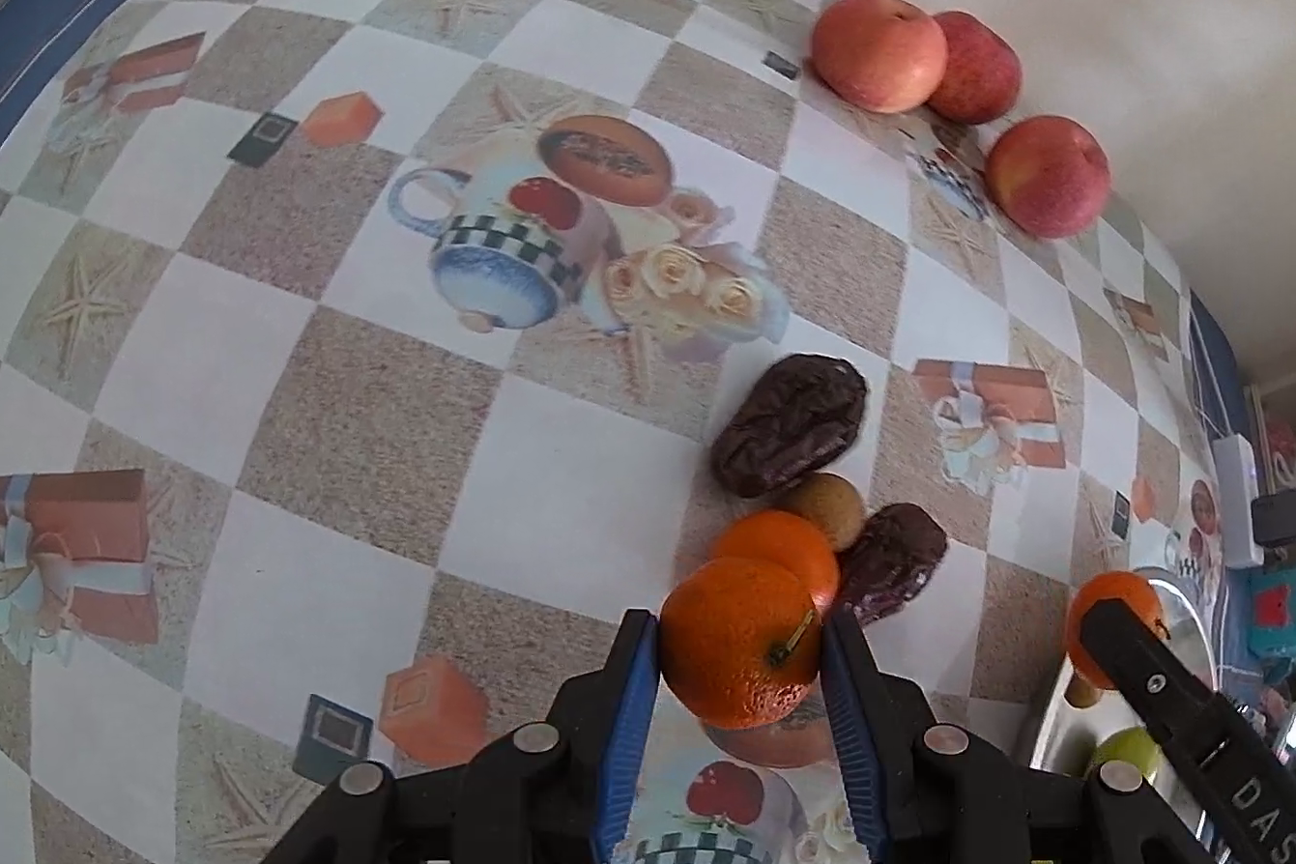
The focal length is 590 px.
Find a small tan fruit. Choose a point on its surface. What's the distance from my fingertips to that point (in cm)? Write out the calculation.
Where the fingertips would meet: at (731, 623), depth ~ 13.1 cm
Small tan fruit: at (821, 498), depth ~ 17.7 cm
Ahead = object depth - fingertip depth = 17.7 - 13.1 = 4.6 cm
Right of the fingertips ~ 2.7 cm
Down from the fingertips ~ -2.6 cm
Total distance = sqrt(ahead**2 + right**2 + down**2) = sqrt(4.6**2 + 2.7**2 + (-2.6)**2) = 5.9 cm
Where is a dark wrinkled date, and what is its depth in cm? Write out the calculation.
Position in the image: (800, 415)
Edge pixels: (743, 497), (842, 360)
Size in pixels = sqrt((842 - 743)**2 + (497 - 360)**2) = 169 px
Real size ~ 5.2 cm
Distance from the camera = focal length * real size / size in pixels = 590 * 5.2 / 169 = 18.2 cm
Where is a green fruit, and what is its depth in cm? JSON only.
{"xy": [1134, 746], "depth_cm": 21.8}
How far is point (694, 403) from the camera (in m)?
0.190
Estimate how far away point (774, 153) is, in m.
0.227
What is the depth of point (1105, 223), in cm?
37.8
